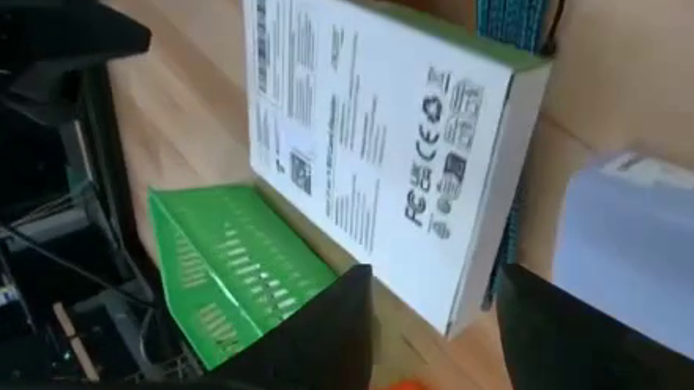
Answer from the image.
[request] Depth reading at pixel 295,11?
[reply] Close to 6.3 in.
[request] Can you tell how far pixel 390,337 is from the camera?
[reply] The depth is 9.9 in.
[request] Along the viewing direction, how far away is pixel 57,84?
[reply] The camera is 10.7 in from pixel 57,84.
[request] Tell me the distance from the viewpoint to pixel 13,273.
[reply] Maybe 163.6 in.
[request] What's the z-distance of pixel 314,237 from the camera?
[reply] 11.0 in, roughly.
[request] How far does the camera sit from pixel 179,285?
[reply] The depth is 13.6 in.
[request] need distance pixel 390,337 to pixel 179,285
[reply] Best guess: 6.4 in.
